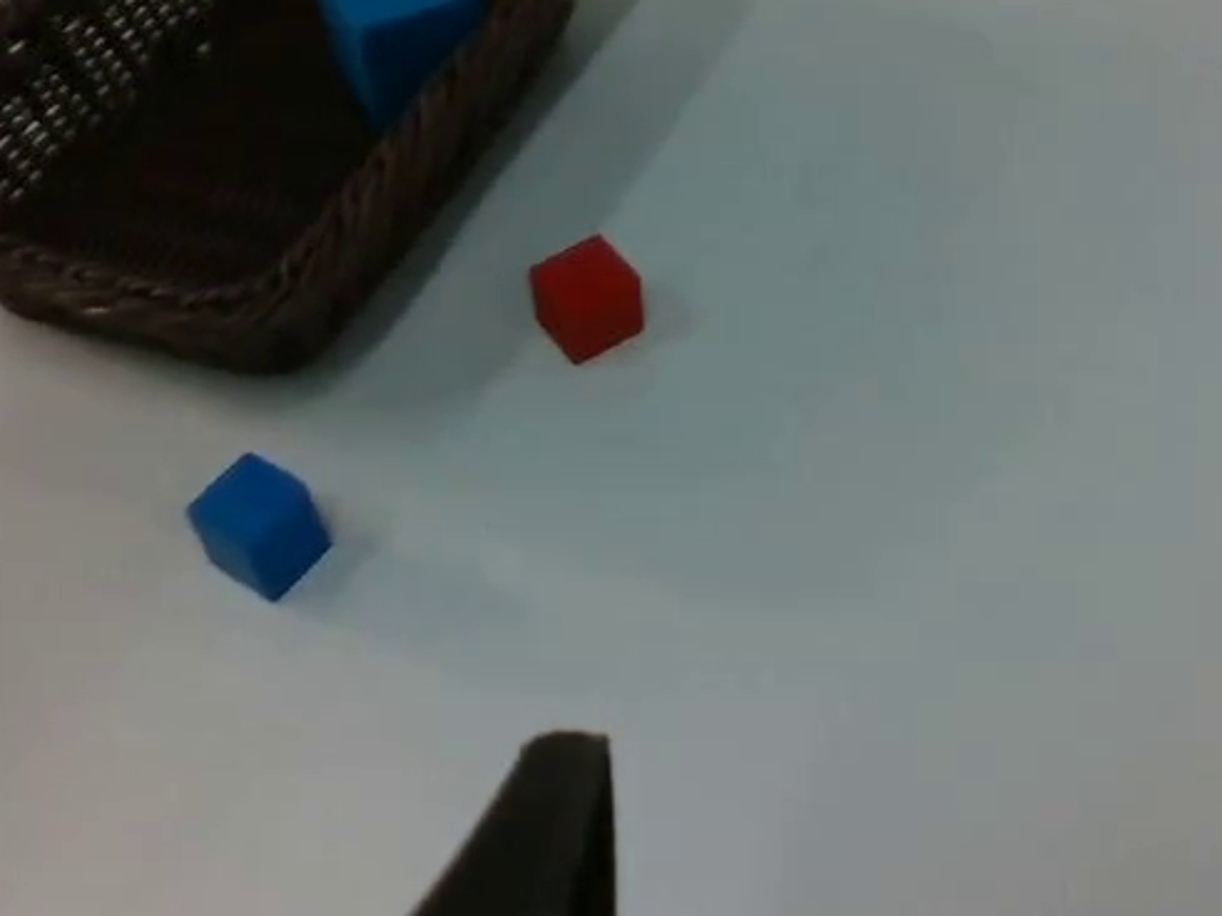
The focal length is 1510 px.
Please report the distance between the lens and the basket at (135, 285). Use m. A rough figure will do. About 0.48 m
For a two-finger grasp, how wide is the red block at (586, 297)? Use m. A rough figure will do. About 0.04 m
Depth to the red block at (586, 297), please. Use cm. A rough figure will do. About 52 cm
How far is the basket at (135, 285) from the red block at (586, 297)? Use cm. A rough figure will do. About 14 cm
